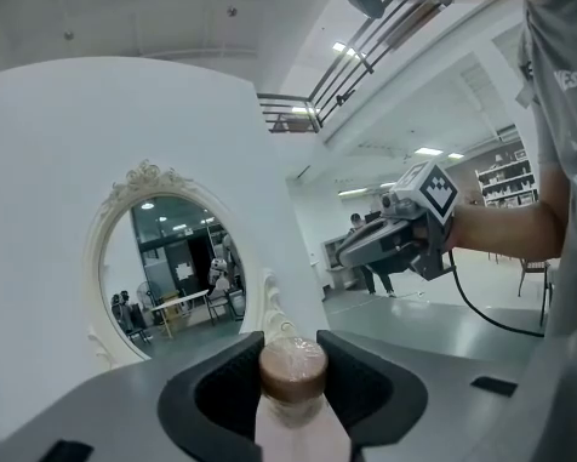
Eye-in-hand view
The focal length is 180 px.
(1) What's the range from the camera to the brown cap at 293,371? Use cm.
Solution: 7.7
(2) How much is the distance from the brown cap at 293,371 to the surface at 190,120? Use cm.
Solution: 77.5
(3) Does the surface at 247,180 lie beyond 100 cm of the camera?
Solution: No
